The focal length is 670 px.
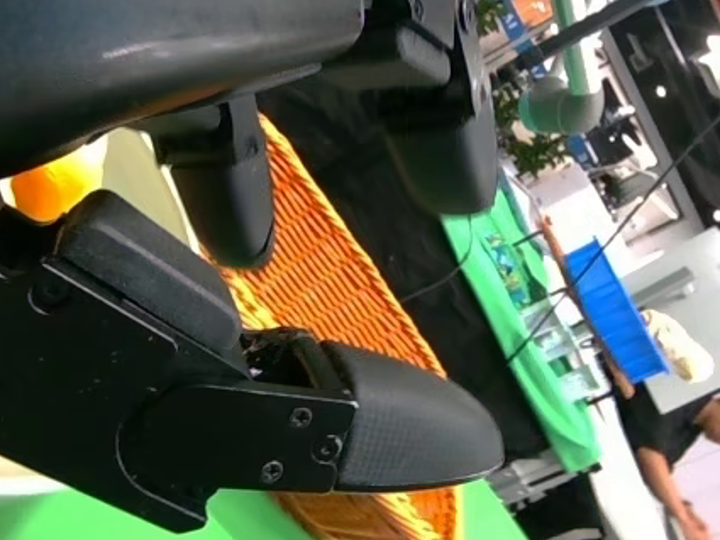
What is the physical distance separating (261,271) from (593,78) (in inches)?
48.25

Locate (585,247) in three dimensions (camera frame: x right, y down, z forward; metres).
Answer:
(0.392, -0.039, 1.146)

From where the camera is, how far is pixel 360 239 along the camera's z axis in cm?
99.0

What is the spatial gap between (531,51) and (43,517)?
2.558 ft

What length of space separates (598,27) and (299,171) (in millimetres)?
559

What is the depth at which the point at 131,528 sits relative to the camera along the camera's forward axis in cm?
32.9

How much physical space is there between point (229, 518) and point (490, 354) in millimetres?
727

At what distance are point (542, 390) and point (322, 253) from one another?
66.7 cm

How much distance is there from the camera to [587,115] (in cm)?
148.8

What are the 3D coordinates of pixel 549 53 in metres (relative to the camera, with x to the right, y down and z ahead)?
(0.252, -0.288, 0.860)

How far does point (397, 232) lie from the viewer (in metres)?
0.98

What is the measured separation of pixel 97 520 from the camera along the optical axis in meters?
0.32

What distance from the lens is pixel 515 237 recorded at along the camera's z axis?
139.2cm

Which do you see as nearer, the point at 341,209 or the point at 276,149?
the point at 276,149

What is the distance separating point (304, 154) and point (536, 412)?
21.51 inches

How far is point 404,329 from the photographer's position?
54.5cm

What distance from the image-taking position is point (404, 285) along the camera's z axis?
1.02 metres

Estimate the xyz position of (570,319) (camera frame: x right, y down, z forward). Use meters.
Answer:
(0.348, 0.081, 1.101)

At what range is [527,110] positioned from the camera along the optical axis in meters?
1.61
